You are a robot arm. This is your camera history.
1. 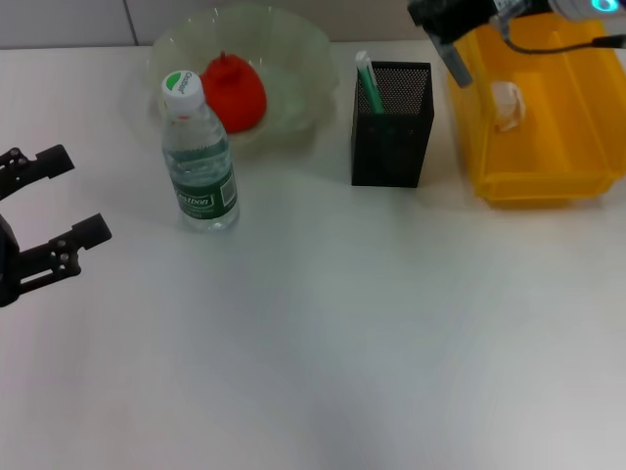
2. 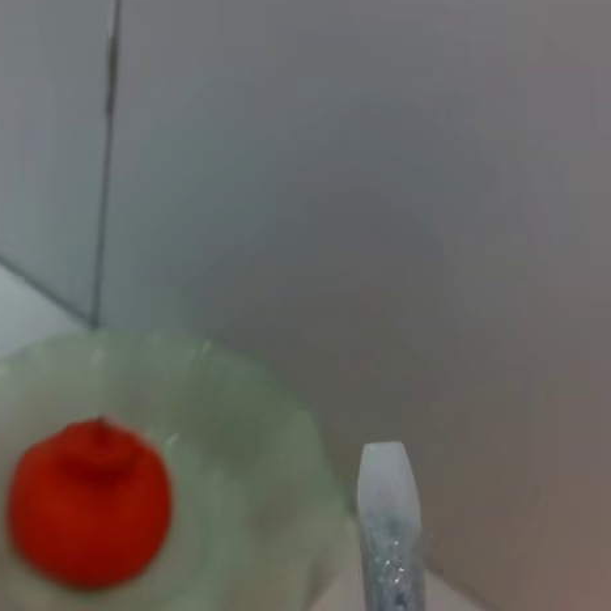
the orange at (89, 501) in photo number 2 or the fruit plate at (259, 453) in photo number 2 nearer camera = the orange
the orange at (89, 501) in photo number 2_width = 9 cm
